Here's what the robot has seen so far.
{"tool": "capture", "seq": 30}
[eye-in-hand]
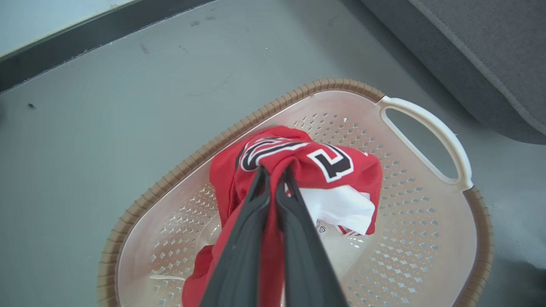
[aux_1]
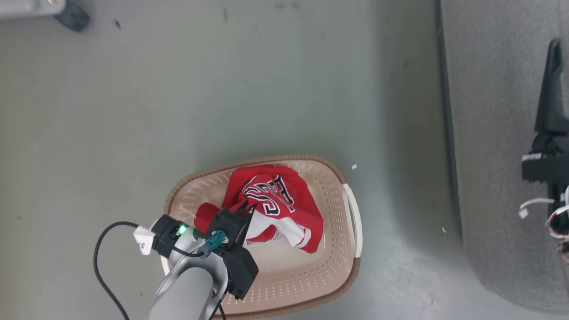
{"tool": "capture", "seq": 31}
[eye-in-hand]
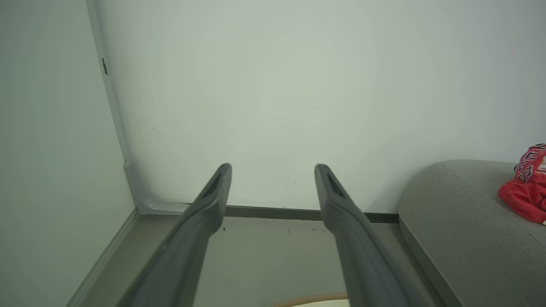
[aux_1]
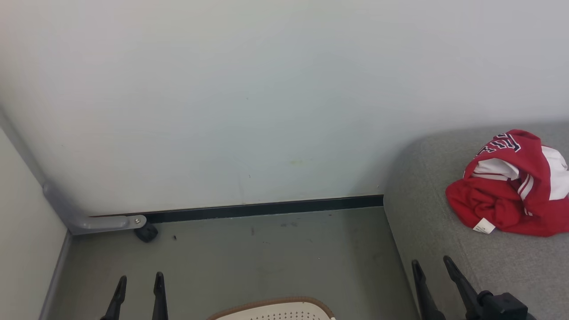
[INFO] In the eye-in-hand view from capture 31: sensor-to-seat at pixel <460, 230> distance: 48.4 centimeters
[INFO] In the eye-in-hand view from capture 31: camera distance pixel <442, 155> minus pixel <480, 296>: 27.3 centimeters
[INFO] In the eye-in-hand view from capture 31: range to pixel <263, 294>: 54.5 centimeters
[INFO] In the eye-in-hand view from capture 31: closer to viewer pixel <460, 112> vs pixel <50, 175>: Pixel <50, 175>
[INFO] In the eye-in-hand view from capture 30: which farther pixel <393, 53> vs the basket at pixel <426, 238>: Pixel <393, 53>
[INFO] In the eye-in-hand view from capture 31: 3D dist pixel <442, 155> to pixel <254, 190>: 65.9 centimeters
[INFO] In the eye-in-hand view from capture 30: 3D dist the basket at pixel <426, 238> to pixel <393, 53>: 39.7 centimeters
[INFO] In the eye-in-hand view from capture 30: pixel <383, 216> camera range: 28.1 centimeters
